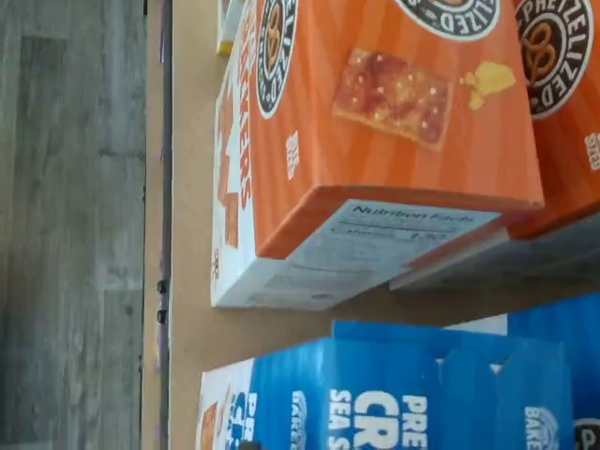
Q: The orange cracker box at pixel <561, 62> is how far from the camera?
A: 23 cm.
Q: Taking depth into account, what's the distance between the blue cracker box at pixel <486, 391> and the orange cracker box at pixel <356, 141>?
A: 7 cm.
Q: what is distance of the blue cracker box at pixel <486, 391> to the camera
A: 14 cm.
